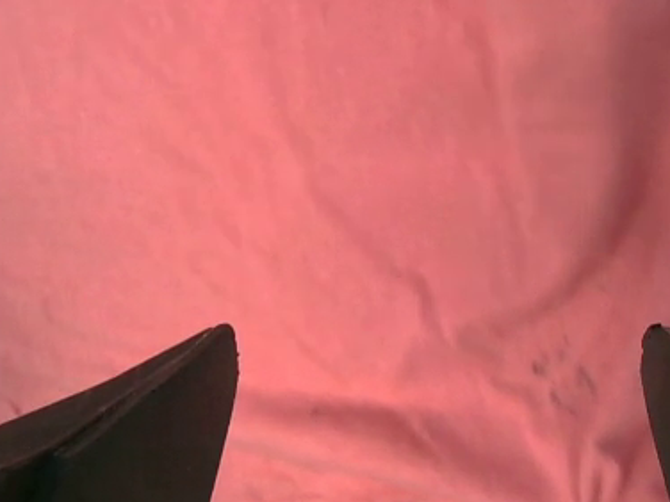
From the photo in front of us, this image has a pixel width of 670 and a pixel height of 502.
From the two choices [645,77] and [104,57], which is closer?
[645,77]

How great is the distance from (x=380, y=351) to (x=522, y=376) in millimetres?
63

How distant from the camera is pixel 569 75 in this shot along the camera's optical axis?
226 millimetres

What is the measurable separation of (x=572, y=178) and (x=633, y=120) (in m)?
0.029

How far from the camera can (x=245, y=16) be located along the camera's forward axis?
280mm

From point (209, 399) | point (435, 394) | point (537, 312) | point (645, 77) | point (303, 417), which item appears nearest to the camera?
point (209, 399)

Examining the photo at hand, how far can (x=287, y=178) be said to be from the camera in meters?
0.295

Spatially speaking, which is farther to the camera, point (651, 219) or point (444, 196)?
point (444, 196)

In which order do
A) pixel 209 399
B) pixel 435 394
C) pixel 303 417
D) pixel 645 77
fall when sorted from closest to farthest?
pixel 209 399 → pixel 645 77 → pixel 435 394 → pixel 303 417

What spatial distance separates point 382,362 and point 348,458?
59mm

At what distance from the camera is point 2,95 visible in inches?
14.15

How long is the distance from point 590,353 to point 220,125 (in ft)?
0.580

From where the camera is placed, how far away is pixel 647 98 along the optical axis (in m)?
0.216

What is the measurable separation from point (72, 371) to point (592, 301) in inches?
11.47

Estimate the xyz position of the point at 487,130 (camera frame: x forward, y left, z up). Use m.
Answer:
(0.246, -0.055, 0.043)

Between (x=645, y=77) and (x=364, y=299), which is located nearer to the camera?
(x=645, y=77)

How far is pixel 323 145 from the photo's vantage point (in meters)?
0.282

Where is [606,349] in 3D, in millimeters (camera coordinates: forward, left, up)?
(251, -102, -37)

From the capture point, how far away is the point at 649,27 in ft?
0.684

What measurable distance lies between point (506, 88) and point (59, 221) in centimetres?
24.0

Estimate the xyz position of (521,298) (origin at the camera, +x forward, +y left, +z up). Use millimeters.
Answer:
(261, -71, -18)

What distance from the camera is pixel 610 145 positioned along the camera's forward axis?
22.6 centimetres

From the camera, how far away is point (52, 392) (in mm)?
426
